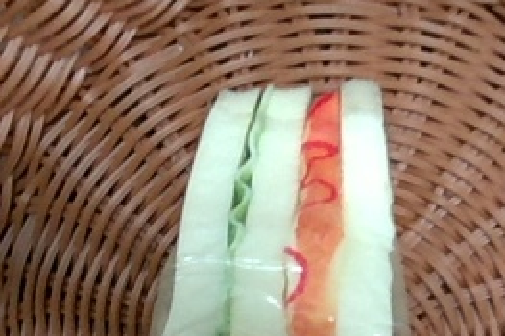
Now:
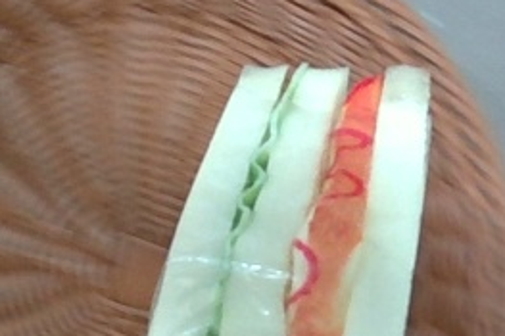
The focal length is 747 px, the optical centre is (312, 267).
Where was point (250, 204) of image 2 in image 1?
moved
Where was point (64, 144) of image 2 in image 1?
hidden
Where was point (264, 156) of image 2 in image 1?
moved
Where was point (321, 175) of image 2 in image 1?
moved
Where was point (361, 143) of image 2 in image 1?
moved
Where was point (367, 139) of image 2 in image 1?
moved
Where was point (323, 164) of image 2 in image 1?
moved
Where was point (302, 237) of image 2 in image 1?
moved
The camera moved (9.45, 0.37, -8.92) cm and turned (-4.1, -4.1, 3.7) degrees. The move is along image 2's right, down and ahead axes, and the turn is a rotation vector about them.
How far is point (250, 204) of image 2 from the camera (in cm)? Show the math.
Same point in image 1: it moved, so can't triangulate
Depth by eye: about 14.5 cm
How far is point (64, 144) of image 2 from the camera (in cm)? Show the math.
Same point in image 1: hidden, so can't triangulate
Depth by eye: about 31.7 cm
